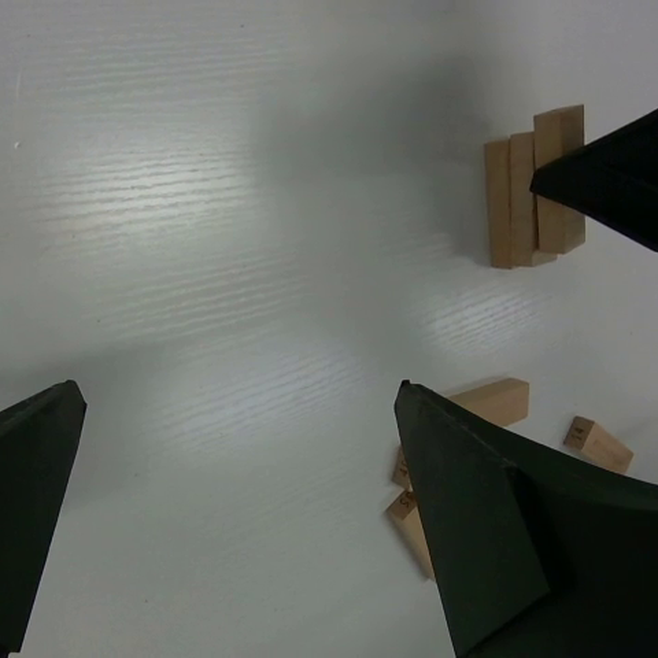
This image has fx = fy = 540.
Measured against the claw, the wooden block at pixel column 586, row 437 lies right.
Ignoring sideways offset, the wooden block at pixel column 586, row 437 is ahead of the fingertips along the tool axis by 10.9 centimetres.
